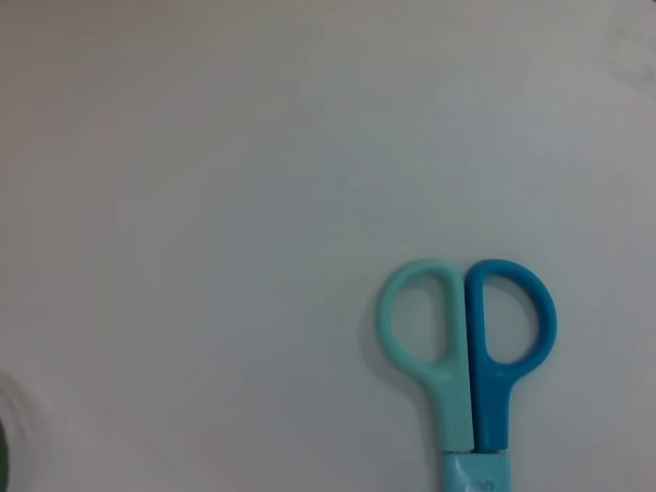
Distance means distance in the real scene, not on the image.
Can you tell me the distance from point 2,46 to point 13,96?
17 millimetres

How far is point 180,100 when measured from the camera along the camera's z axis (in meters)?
0.206

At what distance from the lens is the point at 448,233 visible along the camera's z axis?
203mm

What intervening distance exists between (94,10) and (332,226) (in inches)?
4.02

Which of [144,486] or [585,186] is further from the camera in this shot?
[585,186]

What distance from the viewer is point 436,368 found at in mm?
189

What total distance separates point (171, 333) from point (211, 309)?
0.013 m

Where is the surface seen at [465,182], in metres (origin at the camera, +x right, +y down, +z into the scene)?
(0.042, -0.020, 0.207)

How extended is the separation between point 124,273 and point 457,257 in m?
0.099

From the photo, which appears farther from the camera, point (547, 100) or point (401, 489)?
point (547, 100)

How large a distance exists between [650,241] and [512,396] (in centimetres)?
6.5

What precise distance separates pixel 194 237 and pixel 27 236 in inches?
1.88

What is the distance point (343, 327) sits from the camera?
19.4cm

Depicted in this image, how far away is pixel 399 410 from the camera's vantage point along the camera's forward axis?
19.0 centimetres

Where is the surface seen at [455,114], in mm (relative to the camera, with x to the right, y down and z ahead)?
(40, -42, 212)

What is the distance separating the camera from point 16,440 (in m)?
0.180

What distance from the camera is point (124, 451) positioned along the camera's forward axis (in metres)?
0.182

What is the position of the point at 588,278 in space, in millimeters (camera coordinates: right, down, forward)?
(78, 10, 203)

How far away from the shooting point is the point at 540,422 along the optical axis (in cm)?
19.2

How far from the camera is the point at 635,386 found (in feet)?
0.644
